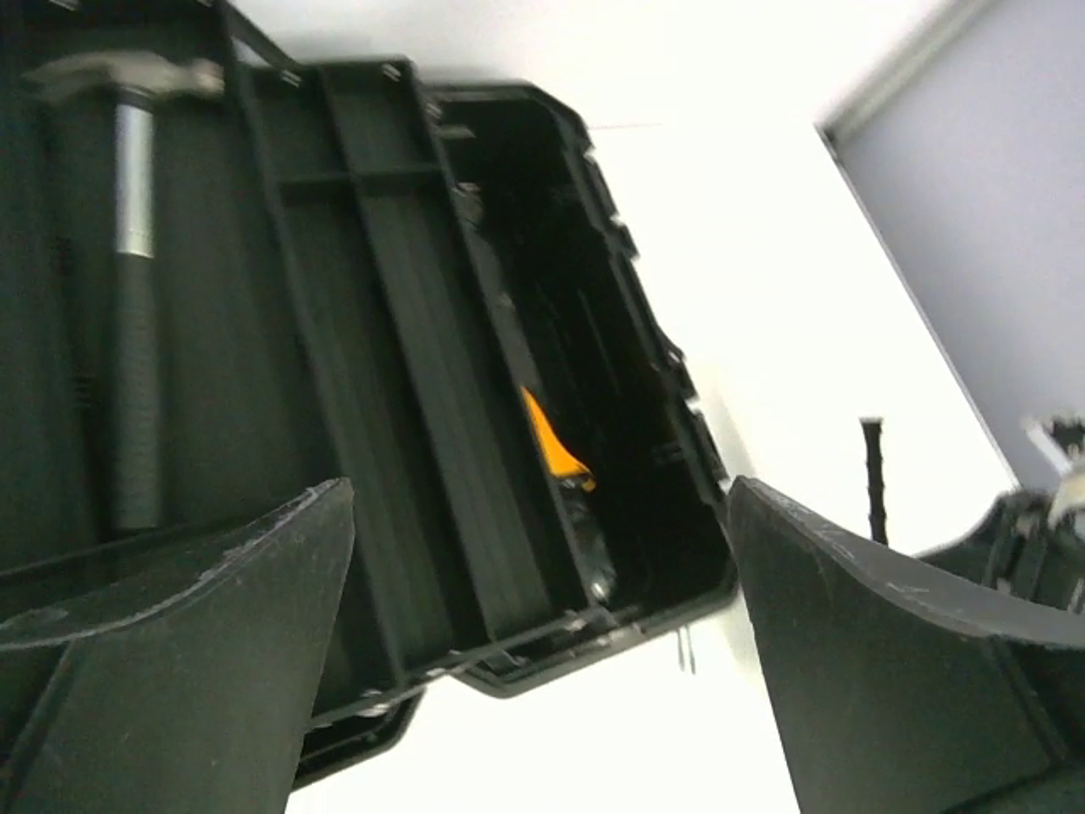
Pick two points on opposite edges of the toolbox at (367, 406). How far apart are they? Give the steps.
Physical span ~ 41.1 cm
Endpoints: (367, 61), (367, 755)
Span in the image = 755 - 61 = 694 px
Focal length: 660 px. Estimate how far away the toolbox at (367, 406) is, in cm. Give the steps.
Depth = focal length * physical span / span in the image = 660 * 41.1 / 694 = 39.1 cm
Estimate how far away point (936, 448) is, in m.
0.71
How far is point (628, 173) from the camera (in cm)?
69.4
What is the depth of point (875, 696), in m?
0.08
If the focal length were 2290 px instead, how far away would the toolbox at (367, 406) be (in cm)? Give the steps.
Depth = focal length * physical span / span in the image = 2290 * 41.1 / 694 = 135.6 cm
